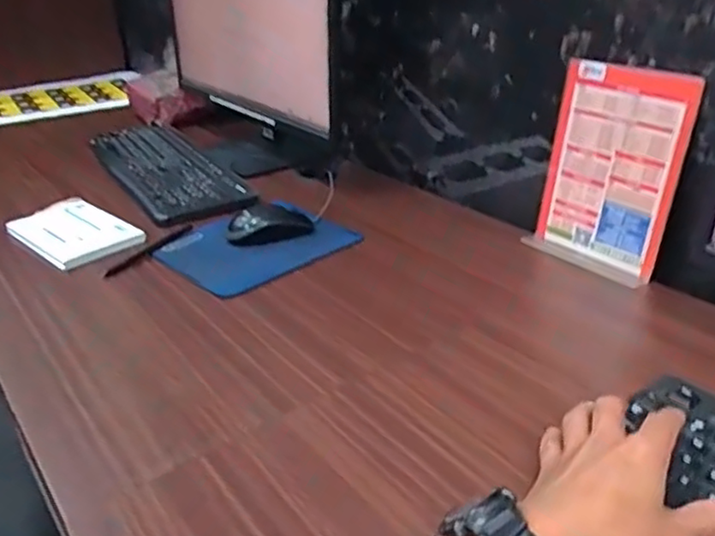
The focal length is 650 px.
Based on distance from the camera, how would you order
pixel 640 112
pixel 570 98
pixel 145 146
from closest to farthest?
pixel 640 112 < pixel 570 98 < pixel 145 146

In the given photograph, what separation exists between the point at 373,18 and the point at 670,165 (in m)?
0.505

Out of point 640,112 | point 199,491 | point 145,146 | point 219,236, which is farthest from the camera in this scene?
point 145,146

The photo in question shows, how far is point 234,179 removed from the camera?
3.192ft

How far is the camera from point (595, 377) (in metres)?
0.725

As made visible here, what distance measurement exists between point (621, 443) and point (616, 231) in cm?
39.6

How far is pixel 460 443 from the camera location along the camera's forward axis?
555mm

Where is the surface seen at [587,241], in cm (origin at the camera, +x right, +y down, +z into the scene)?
(26.6, -3.0, 75.3)

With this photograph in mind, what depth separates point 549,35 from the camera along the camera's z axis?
74.9 centimetres

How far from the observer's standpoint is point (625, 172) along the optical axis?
0.700 meters

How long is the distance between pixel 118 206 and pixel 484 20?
746 mm

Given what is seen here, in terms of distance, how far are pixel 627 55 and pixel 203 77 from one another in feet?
2.637

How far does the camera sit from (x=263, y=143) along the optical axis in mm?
1136

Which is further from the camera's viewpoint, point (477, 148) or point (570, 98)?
point (477, 148)

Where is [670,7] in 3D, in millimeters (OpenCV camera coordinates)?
(302, -252, 631)

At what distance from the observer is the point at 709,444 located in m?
0.454

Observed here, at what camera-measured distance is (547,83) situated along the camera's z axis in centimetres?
76.7

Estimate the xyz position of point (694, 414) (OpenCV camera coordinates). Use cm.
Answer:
(25.2, 11.0, 48.8)

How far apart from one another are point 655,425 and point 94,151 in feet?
3.670

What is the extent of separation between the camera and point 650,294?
70.9 centimetres

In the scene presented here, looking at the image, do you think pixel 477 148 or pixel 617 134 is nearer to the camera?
pixel 617 134

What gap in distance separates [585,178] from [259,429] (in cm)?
47.1
